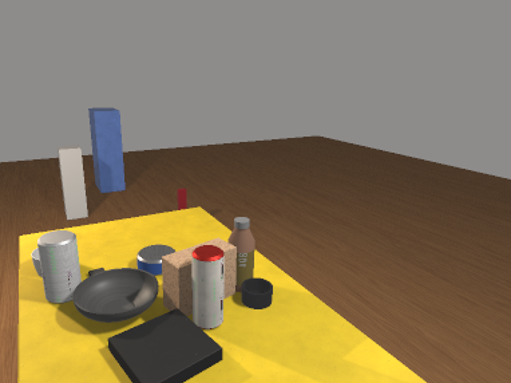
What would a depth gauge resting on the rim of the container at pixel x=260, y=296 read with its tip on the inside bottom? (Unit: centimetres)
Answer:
2.6
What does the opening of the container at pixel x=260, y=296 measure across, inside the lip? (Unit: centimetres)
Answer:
5.1
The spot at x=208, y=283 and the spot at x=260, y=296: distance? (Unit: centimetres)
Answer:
12.7
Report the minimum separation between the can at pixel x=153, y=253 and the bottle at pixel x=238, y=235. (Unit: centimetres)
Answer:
12.5
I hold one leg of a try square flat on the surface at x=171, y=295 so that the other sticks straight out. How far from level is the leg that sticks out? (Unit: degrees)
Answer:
0
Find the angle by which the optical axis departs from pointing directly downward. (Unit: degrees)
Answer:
72
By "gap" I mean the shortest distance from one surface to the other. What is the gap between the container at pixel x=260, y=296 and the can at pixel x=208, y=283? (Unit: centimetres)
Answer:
5.4
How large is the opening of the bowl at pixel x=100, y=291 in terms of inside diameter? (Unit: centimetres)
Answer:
14.0
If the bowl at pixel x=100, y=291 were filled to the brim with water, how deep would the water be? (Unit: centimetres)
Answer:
4.0
